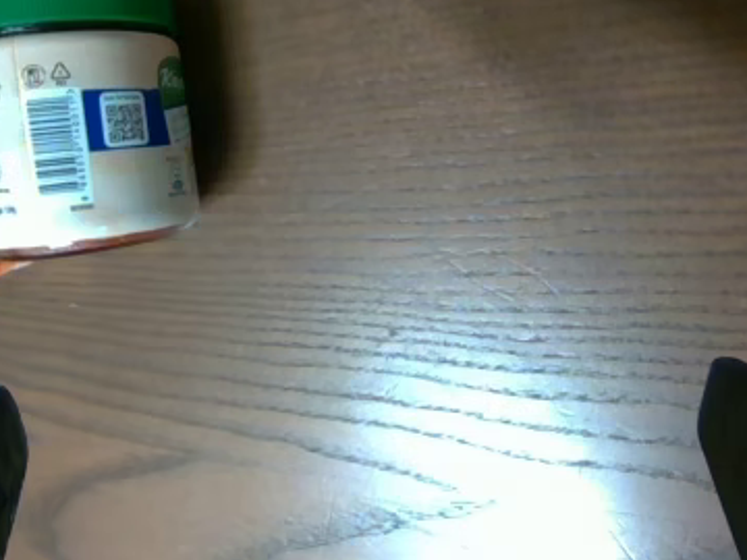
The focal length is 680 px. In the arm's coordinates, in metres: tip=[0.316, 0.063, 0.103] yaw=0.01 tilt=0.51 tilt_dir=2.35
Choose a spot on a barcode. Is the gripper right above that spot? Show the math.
Barcode: pixel (52, 108)
Going straight down, the gripper lands at: (486, 277)
Error right in the image ≈ -0.104 m
Error up in the image ≈ 0.049 m
Image right, in the arm's axes = (cos(yaw), sin(yaw)) = (cos(0.01), sin(0.01)) = (1.000, 0.010)
Image up, in the arm's axes = (-sin(yaw), cos(yaw)) = (-0.010, 1.000)
Move = error right * image right + error up * image up = -0.104 * (1.000, 0.010) + 0.049 * (-0.010, 1.000) = (-0.104, 0.048) m
Target = tip + move = (0.316, 0.063) + (-0.104, 0.048) = (0.212, 0.111) m
Distance to move = sqrt((-0.104)^2 + 0.048^2) = 0.115 m
Lined up (within 0.02 m)? 0.115 >= 0.02, so no
